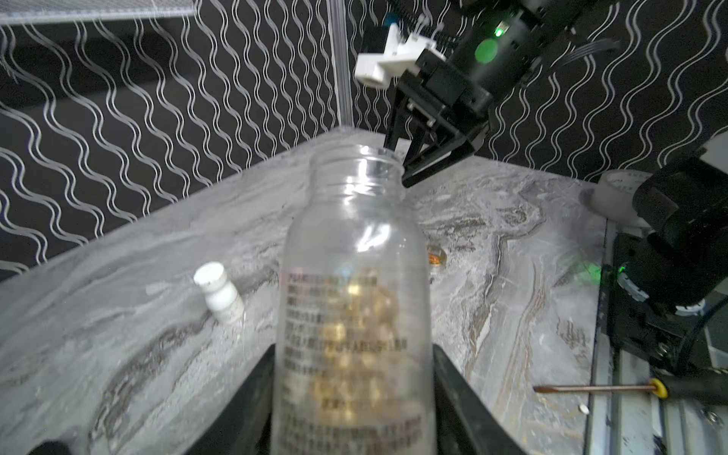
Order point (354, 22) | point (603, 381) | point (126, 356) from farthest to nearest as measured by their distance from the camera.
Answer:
1. point (354, 22)
2. point (126, 356)
3. point (603, 381)

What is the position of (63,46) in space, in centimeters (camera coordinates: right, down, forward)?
(-47.8, -25.2, 41.0)

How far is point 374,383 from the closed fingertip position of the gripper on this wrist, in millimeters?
32

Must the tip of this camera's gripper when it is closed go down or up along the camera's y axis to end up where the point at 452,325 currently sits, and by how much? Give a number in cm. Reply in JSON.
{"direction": "down", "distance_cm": 7.2}

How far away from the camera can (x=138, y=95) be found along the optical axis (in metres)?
0.495

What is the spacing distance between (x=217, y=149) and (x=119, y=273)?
1.090ft

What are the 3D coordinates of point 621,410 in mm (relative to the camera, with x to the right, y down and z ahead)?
(235, 164, 227)

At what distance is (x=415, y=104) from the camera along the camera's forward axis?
198 millimetres

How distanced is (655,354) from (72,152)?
853 millimetres

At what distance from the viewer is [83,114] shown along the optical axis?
44.8cm

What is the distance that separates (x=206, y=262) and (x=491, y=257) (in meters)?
0.440

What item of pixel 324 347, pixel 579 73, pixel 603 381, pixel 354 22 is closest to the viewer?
pixel 324 347

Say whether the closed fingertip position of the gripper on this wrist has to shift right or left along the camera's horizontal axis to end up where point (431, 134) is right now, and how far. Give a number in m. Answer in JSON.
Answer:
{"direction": "right", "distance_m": 0.060}

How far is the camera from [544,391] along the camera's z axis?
0.789ft

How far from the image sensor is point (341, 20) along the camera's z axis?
30.10 inches

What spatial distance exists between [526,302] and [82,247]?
716mm

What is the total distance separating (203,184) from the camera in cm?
62.6

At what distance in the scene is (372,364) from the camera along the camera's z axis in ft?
0.213

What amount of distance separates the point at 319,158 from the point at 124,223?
2.128 ft

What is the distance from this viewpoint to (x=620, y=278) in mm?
312

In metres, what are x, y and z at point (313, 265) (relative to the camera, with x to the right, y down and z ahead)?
(-0.012, 0.014, 0.072)

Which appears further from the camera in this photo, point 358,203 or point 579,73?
point 579,73

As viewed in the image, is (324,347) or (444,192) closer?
(324,347)

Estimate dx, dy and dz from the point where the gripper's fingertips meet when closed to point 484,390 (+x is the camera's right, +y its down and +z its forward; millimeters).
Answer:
(124, 109, 151)

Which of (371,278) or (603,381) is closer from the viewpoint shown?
(371,278)

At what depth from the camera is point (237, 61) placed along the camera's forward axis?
610 millimetres

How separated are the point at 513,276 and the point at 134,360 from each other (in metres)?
0.476
